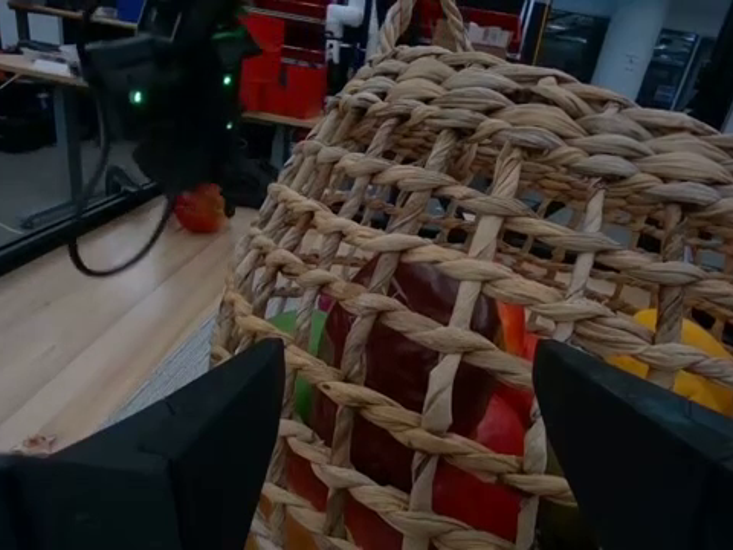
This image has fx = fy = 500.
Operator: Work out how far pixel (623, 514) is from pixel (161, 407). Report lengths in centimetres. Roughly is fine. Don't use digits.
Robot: seven centimetres
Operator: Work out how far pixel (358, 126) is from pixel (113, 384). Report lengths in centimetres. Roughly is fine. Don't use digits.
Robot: twenty-eight centimetres
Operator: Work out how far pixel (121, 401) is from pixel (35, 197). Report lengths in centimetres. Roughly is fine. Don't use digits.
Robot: three hundred twenty-three centimetres
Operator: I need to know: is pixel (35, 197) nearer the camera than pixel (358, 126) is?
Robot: no
